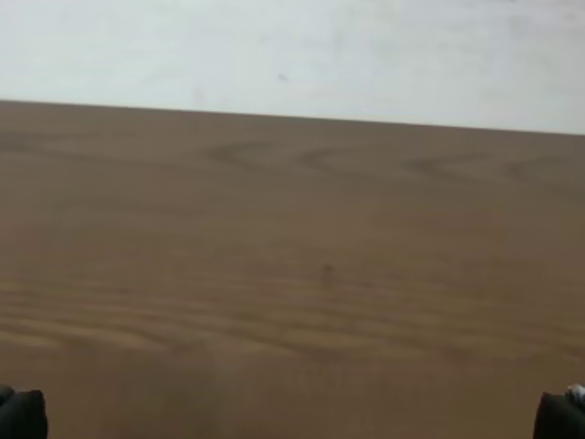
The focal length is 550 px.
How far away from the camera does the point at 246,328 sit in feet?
1.104

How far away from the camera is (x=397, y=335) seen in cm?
34.1

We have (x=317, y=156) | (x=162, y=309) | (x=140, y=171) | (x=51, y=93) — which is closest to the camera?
(x=162, y=309)

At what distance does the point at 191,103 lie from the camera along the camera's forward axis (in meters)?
0.603

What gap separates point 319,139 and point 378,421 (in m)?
0.342

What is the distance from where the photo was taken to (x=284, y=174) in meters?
0.502

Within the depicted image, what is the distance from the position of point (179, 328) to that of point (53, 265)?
10.7cm

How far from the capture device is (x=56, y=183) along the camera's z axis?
45.9 centimetres

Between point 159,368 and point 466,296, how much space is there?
21.1cm

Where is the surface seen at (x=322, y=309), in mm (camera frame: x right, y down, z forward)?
(20, 58, 355)

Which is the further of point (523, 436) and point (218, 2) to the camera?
point (218, 2)

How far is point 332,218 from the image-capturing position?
1.471 feet

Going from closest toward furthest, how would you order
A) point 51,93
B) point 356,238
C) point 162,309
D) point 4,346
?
point 4,346
point 162,309
point 356,238
point 51,93

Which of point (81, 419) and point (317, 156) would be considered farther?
point (317, 156)

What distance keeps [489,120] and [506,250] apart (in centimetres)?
25.2

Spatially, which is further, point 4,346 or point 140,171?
point 140,171

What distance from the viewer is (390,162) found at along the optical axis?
0.540m

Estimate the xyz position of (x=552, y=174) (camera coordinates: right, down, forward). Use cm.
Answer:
(26.0, -4.5, 54.7)

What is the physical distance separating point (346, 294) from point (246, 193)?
14.6 cm

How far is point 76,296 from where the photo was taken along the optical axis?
0.347 metres

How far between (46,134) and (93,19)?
12.6 cm

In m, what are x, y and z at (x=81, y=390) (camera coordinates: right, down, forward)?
(-0.111, 0.090, 0.287)

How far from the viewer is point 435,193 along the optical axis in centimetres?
49.8
